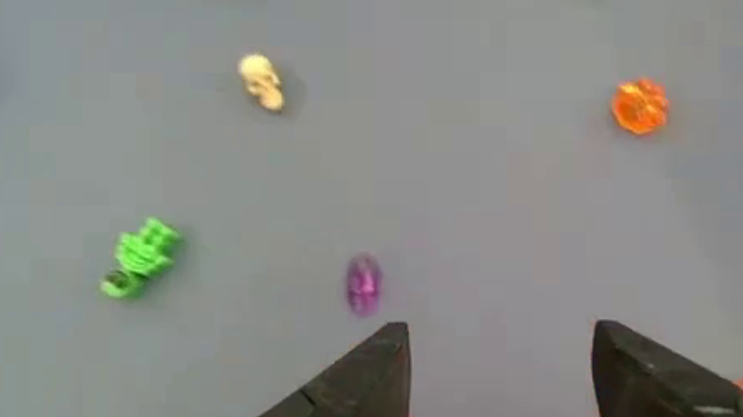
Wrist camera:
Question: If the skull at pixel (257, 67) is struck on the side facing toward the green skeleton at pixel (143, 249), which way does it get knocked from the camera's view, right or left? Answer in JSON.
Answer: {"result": "right"}

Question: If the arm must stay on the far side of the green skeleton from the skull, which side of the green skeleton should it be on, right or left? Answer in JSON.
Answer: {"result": "left"}

